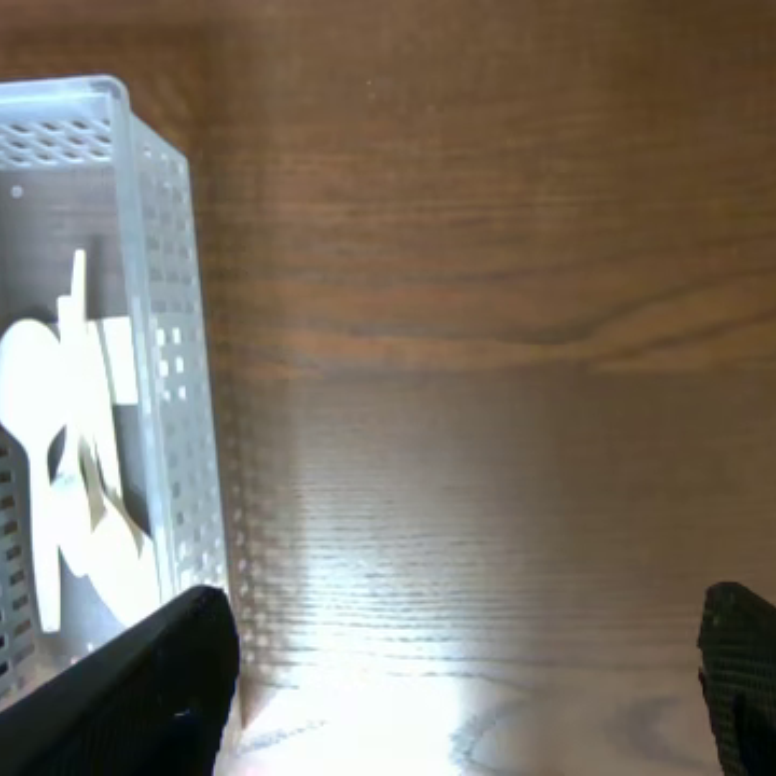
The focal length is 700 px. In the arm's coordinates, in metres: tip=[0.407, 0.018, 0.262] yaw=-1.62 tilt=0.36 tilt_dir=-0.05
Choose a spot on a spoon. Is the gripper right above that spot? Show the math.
Spoon: pixel (26, 384)
Where the gripper would land: (457, 417)
Offset right in the picture ≈ -0.222 m
Offset up in the picture ≈ 0.016 m
Picture right, in the arm's axes = (cos(yaw), sin(yaw)) = (cos(-1.62), sin(-1.62)) = (-0.049, -0.999)
Picture up, in the arm's axes = (-sin(yaw), cos(yaw)) = (0.999, -0.049)
Move = offset right × picture right + offset up × picture up = -0.222 × (-0.049, -0.999) + 0.016 × (0.999, -0.049) = (0.027, 0.221) m
Target = tip + move = (0.407, 0.018) + (0.027, 0.221) = (0.434, 0.239) m
Distance to move = √(0.027² + 0.221²) = 0.223 m
Lined up (within 0.02 m)? 0.223 ≥ 0.02, so no
